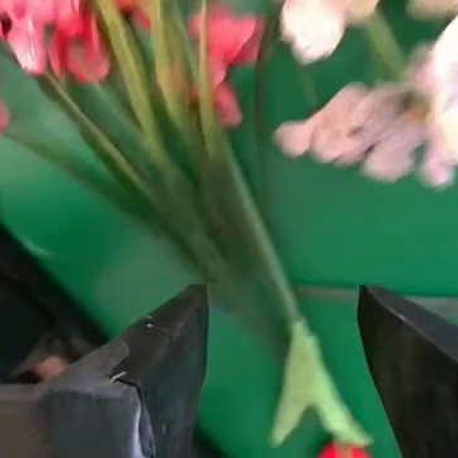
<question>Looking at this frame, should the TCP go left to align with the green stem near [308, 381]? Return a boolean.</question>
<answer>false</answer>
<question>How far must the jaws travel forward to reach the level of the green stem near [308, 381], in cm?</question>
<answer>9.0 centimeters</answer>
